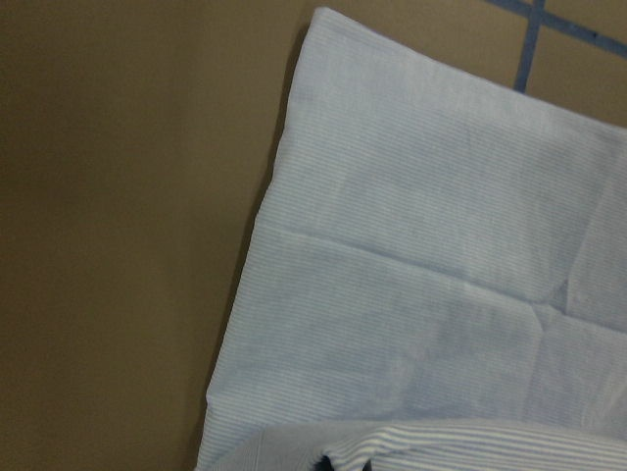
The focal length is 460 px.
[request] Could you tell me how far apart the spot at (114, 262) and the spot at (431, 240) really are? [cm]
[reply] 20.0
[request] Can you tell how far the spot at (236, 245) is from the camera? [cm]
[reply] 28.7
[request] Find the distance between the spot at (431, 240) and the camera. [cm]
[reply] 30.2
